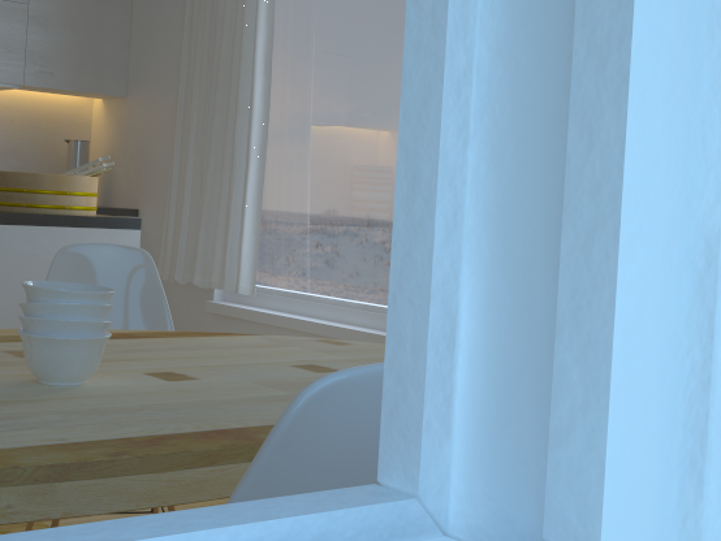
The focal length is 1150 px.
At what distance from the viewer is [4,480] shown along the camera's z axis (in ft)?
4.24

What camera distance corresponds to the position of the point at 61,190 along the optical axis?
3.88 m

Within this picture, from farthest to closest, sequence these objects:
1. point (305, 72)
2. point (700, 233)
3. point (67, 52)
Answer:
point (67, 52) > point (305, 72) > point (700, 233)

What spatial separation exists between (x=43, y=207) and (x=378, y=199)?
1452mm

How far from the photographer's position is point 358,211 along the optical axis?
15.9ft

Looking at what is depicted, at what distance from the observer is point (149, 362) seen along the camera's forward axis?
7.06 ft

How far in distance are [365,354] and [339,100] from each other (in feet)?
8.61

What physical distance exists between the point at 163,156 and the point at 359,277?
156 centimetres

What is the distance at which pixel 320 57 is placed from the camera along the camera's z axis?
16.5ft

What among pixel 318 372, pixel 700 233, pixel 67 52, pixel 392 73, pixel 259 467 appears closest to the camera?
pixel 700 233

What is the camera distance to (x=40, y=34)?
5.78 m

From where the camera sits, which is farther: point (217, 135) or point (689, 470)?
point (217, 135)

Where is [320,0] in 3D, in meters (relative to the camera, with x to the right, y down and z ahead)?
(-0.17, -1.19, 5.04)

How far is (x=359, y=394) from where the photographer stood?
1059 millimetres

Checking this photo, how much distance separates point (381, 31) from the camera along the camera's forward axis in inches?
186

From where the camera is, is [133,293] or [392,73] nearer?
[133,293]

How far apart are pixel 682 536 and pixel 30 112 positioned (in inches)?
250

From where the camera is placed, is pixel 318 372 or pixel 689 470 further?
pixel 318 372

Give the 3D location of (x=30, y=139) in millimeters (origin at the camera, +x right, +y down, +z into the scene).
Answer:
(-1813, -717, 6209)

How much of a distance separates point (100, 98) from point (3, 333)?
4.08 metres

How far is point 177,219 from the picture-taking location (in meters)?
5.59

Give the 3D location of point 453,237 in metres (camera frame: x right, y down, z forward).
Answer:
(0.02, -0.01, 0.22)

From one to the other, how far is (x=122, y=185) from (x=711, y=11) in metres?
6.13
